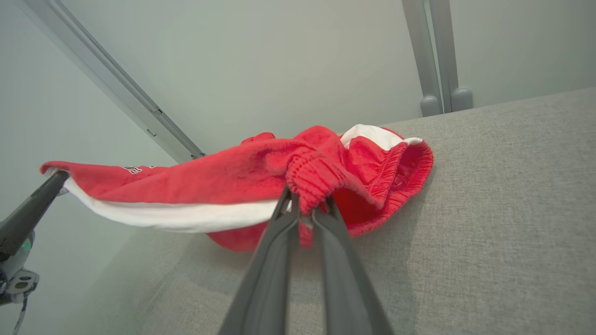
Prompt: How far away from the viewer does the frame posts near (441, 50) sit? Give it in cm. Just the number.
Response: 45.9

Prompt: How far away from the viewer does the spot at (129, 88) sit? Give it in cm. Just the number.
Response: 86.2

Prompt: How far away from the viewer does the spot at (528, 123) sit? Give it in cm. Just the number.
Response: 21.8

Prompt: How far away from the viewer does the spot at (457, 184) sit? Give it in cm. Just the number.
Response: 20.1

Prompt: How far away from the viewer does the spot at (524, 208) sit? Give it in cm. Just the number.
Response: 16.1

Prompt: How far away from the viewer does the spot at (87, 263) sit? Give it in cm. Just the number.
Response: 65.9

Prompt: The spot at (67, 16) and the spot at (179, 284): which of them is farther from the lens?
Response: spot at (67, 16)

